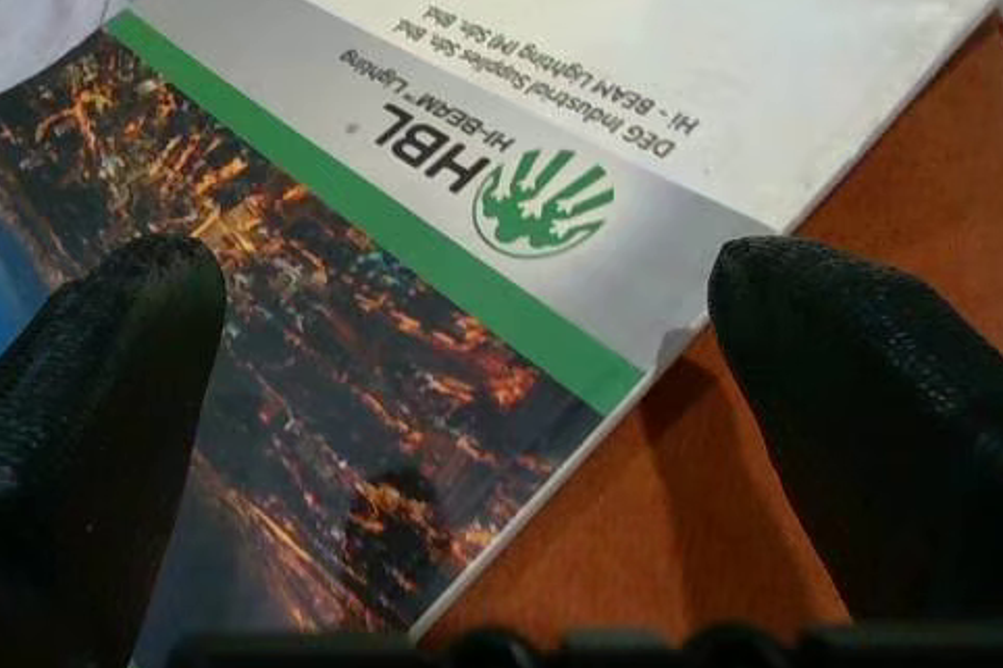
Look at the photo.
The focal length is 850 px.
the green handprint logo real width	2.6 centimetres
